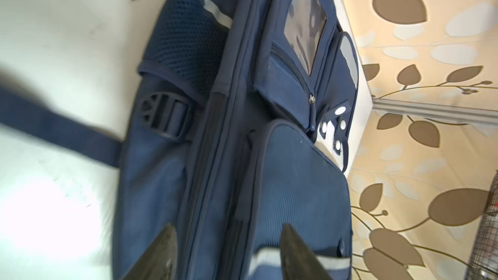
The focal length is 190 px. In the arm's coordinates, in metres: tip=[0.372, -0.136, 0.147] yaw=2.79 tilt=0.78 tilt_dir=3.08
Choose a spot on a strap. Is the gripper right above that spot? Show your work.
Strap: at (69, 130)
Going straight down, the gripper lands at: (141, 156)
Offset right in the picture ≈ -0.049 m
Offset up in the picture ≈ 0.034 m
Picture right, in the arm's axes = (cos(yaw), sin(yaw)) = (cos(2.79), sin(2.79)) = (-0.939, 0.344)
Picture up, in the arm's axes = (-sin(yaw), cos(yaw)) = (-0.344, -0.939)
Move = offset right * picture right + offset up * picture up = -0.049 * (-0.939, 0.344) + 0.034 * (-0.344, -0.939) = (0.034, -0.049) m
Target = tip + move = (0.372, -0.136) + (0.034, -0.049) = (0.406, -0.185) m
Distance to move = sqrt(0.034^2 + (-0.049)^2) = 0.060 m
Lined up (within 0.02 m)? 0.060 >= 0.02, so no
